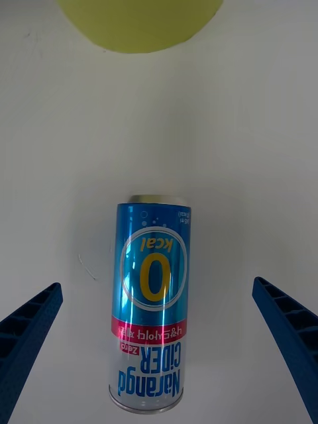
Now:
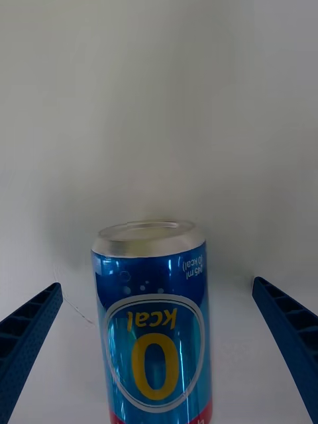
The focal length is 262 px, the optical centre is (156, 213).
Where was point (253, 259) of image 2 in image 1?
[219, 234]
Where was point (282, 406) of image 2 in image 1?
[233, 348]
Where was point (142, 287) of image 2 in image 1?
[153, 221]
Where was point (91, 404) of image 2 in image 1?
[84, 351]
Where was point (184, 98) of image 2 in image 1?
[183, 128]
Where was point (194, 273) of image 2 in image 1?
[184, 221]
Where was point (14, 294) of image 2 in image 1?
[36, 252]
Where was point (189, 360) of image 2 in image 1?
[176, 277]
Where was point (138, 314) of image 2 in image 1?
[149, 239]
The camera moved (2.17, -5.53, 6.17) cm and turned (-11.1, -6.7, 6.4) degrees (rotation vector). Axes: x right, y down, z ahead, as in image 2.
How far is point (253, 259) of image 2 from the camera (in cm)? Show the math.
Match in image 1: (219, 234)
Lens distortion: small
With the camera's turn undone = (219, 234) rotated by (11.1, 6.7, -6.4) degrees = (252, 174)
Disparity in y = 174 - 259 = -85 px
Pixels from centre = 174 - 213 = -39 px
Depth = (focal length · move down - pixels from centre · move ahead) / disparity = (262 · (-5.53) - (-39) · 6.17) / (-85) = (-1448.86 - (-240.63)) / (-85) = -1208.23 / (-85) = 14.2 cm
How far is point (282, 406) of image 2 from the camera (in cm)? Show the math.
Match in image 1: (233, 348)
Lens distortion: too large to triangulate
Estimated depth ≈ 15.0 cm
